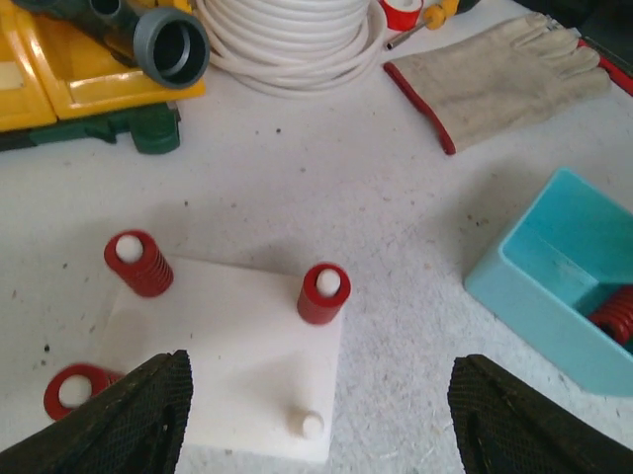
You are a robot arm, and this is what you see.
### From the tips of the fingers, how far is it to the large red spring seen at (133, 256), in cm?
approximately 17.3 cm

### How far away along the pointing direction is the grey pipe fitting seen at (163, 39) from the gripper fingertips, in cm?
approximately 26.3 cm

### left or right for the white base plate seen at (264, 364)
left

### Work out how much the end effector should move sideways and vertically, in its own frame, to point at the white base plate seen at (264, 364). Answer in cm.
4.2 cm to the left and 11.8 cm down

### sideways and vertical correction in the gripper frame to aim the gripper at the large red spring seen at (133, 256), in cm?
11.3 cm to the left and 3.3 cm down

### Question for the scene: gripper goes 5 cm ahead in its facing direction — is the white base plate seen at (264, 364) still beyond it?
yes

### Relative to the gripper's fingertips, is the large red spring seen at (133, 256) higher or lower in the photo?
higher

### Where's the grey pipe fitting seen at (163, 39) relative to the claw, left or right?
left

